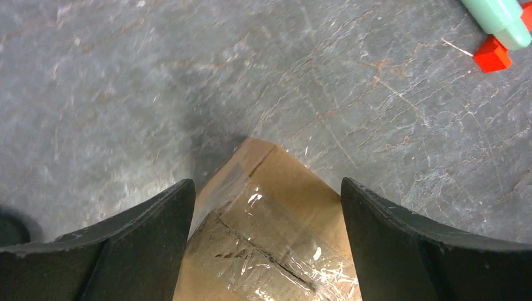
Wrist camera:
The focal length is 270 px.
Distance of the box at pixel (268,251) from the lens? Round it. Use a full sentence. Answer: The camera is separated from the box by 14cm.
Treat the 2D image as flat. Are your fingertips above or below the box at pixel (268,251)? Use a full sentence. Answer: The fingertips appear above the box at pixel (268,251) in the 2D image.
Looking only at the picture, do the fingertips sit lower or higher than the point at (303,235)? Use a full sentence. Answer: The fingertips are higher in the picture.
